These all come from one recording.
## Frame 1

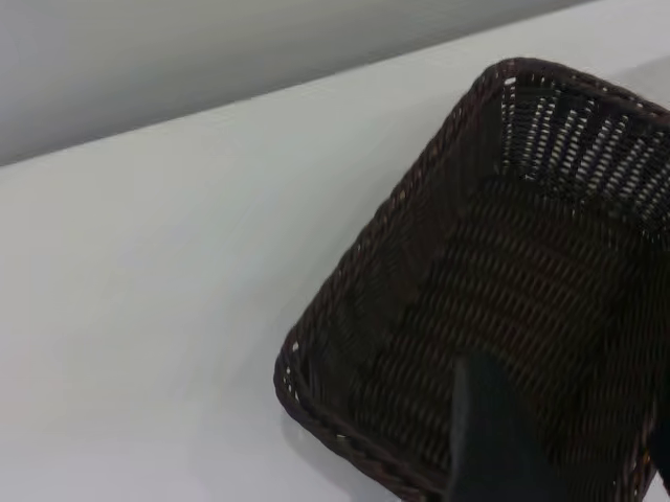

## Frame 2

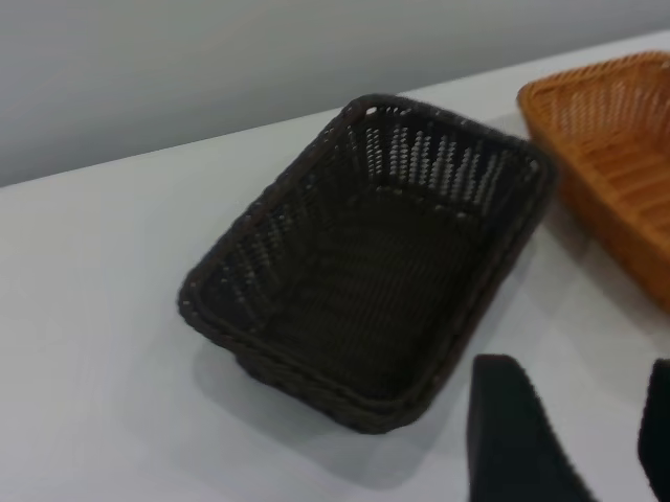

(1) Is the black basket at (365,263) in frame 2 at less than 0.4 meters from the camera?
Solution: no
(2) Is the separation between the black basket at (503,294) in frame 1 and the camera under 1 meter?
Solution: yes
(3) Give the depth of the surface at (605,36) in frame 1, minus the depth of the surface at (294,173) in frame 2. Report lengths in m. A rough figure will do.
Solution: 0.09 meters
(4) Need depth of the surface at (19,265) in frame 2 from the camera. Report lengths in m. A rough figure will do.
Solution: around 0.65 meters
